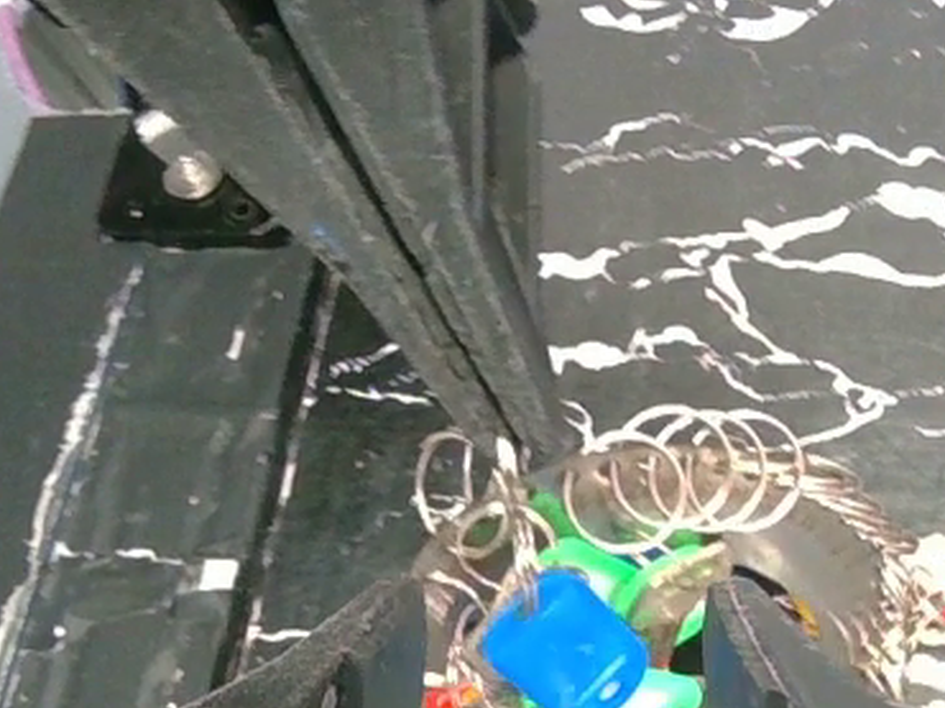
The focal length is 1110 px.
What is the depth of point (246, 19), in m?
0.15
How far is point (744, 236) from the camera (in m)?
0.35
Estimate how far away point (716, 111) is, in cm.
37.1
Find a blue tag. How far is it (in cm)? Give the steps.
Position in the image: (565, 650)
Endpoints: (524, 692), (609, 611)
Apparent span = √((609 − 524)² + (692 − 611)²) = 117 px
True span ≈ 2.0 cm
Distance from the camera = focal length × true span ÷ apparent span = 1110 × 2.0 ÷ 117 = 19.0 cm
